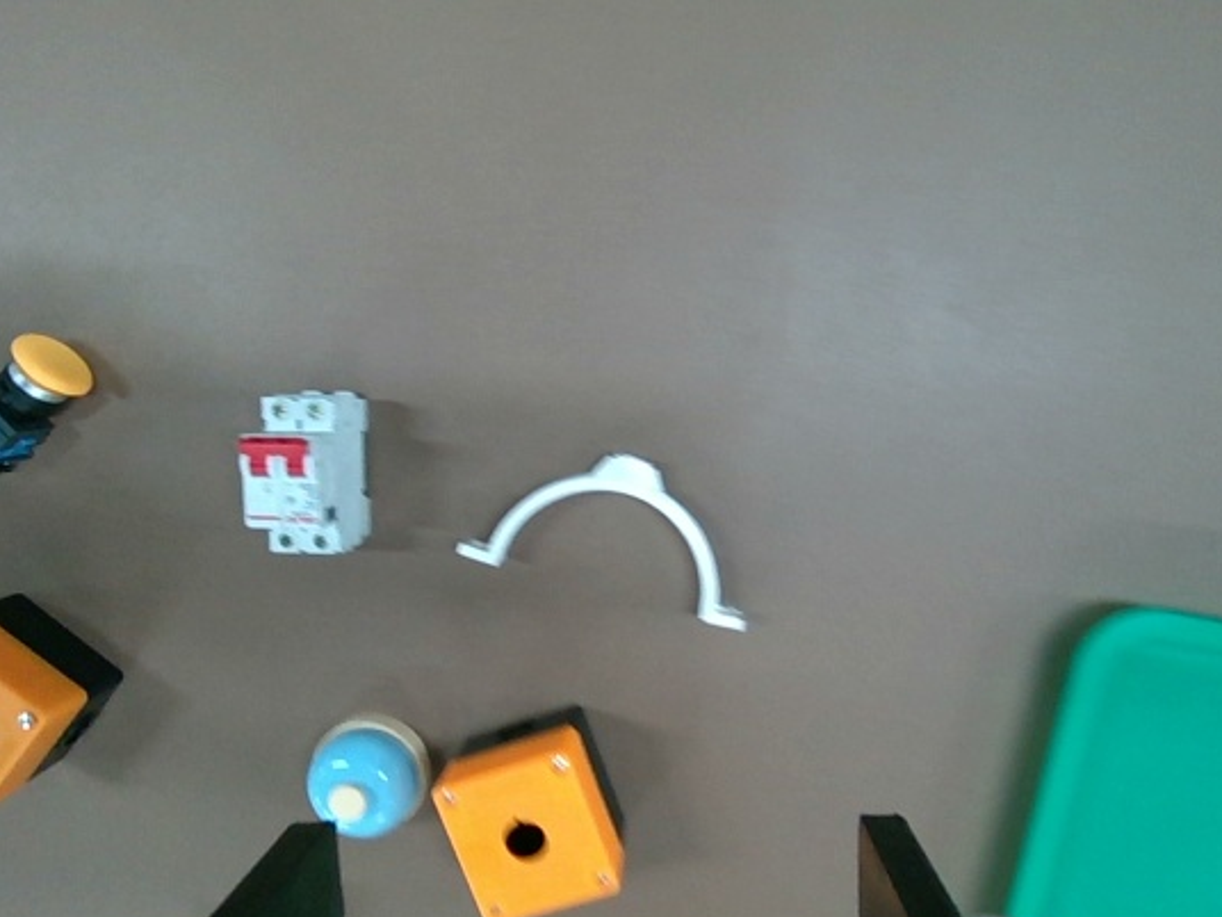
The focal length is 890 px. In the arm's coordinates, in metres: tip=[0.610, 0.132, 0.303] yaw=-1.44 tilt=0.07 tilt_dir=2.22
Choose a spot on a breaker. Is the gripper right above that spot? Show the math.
Breaker: at (304, 468)
Spot straight below the gripper: (666, 536)
Gap right in the picture ≈ -0.164 m
Gap up in the picture ≈ 0.044 m
Picture right, in the arm's axes = (cos(yaw), sin(yaw)) = (cos(-1.44), sin(-1.44)) = (0.130, -0.991)
Picture up, in the arm's axes = (-sin(yaw), cos(yaw)) = (0.991, 0.130)
Move = gap right × picture right + gap up × picture up = -0.164 × (0.130, -0.991) + 0.044 × (0.991, 0.130) = (0.022, 0.168) m
New position = tip + move = (0.610, 0.132) + (0.022, 0.168) = (0.632, 0.300) m
Length of the move = √(0.022² + 0.168²) = 0.169 m
Lined up (within 0.02 m)? 0.169 ≥ 0.02, so no
